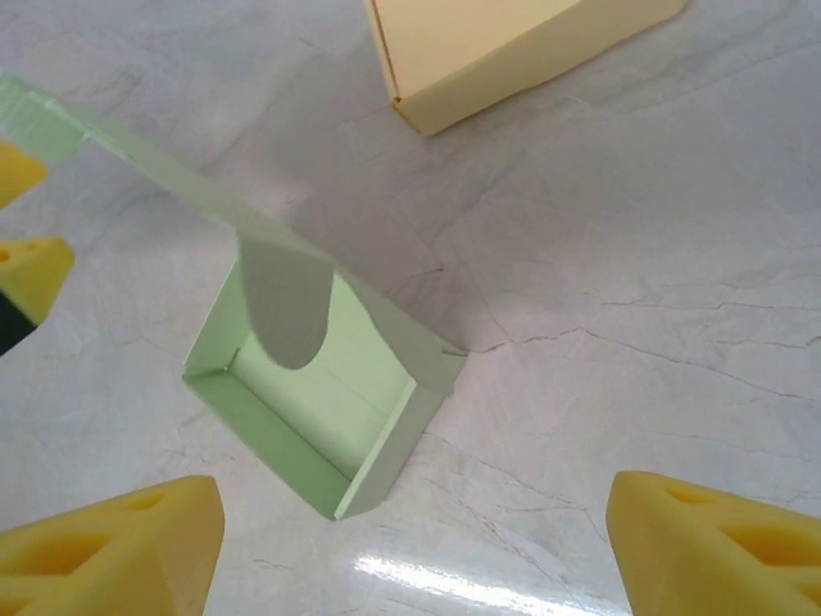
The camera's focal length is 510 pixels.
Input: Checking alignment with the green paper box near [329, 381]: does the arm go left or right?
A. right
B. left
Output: B
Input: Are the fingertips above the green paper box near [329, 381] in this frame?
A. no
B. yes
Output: A
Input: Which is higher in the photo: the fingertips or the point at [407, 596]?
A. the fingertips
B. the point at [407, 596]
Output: A
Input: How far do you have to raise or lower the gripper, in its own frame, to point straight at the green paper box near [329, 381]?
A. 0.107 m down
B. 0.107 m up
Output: A
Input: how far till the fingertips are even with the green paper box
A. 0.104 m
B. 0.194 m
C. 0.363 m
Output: B
